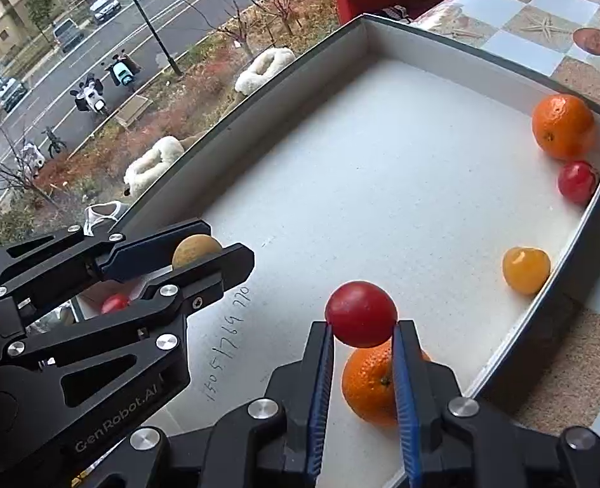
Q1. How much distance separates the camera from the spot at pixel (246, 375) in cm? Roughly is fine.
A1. 19 cm

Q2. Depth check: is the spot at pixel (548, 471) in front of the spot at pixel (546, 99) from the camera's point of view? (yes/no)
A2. Yes

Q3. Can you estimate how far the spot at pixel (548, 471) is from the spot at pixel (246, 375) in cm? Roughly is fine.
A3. 15 cm

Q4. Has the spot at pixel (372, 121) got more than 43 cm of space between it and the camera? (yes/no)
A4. No

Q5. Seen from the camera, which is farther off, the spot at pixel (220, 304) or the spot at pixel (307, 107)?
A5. The spot at pixel (307, 107)

